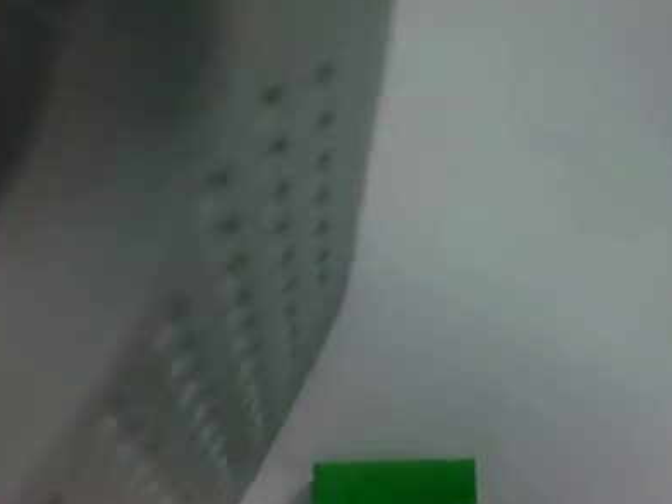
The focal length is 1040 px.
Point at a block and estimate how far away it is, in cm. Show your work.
Location: (397, 497)
Endpoints: (311, 502), (476, 499)
Apparent size = √((476 - 311)² + (502 - 499)²) = 165 px
True size ≈ 3.1 cm
Depth = focal length · true size / apparent size = 1040 · 3.1 / 165 = 19.5 cm
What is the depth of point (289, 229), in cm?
12.9
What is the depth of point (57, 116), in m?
0.06
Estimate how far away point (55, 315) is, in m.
0.06
